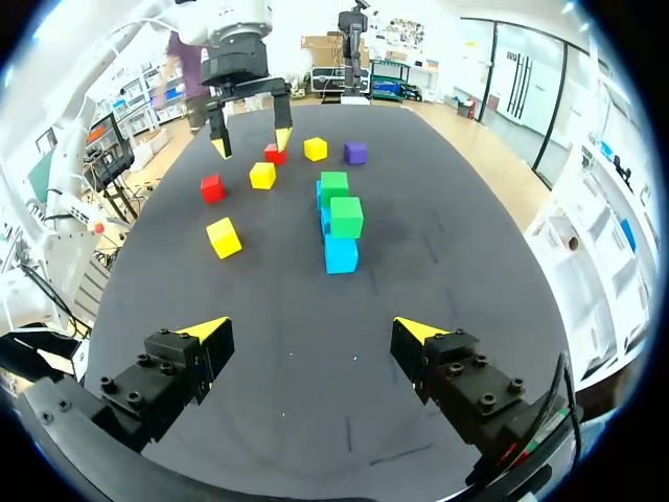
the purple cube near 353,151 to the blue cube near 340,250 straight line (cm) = 21
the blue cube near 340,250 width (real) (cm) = 3
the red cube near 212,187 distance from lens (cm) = 30
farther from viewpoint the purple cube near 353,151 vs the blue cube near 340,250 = purple cube
